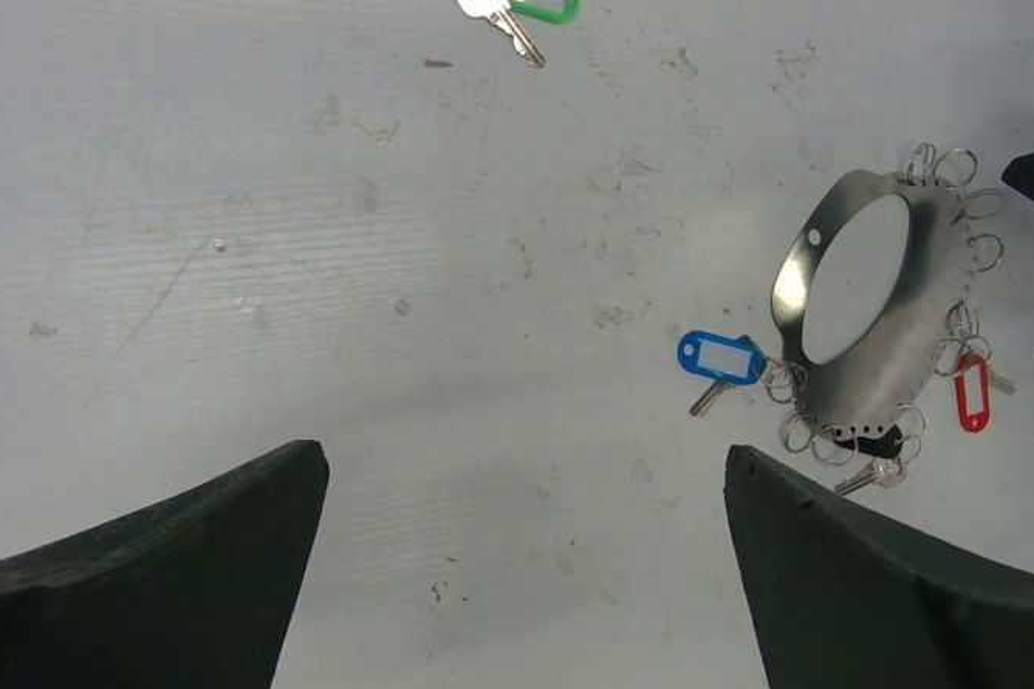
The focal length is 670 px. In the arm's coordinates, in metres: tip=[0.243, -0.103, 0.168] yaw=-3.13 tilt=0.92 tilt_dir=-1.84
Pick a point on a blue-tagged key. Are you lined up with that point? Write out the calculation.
Blue-tagged key: pixel (725, 359)
Where the gripper would land if lowered vertically: (416, 412)
Gap right in the picture: about 0.160 m
Gap up in the picture: about 0.025 m
Picture right, in the arm's axes = (cos(yaw), sin(yaw)) = (cos(-3.13), sin(-3.13)) = (-1.000, -0.012)
Picture up, in the arm's axes = (-sin(yaw), cos(yaw)) = (0.012, -1.000)
Move = gap right * picture right + gap up * picture up = 0.160 * (-1.000, -0.012) + 0.025 * (0.012, -1.000) = (-0.160, -0.027) m
Goal = tip + move = (0.243, -0.103) + (-0.160, -0.027) = (0.083, -0.130) m
Length of the move = sqrt((-0.160)^2 + (-0.027)^2) = 0.162 m
Lined up (within 0.02 m)? 0.162 >= 0.02, so no
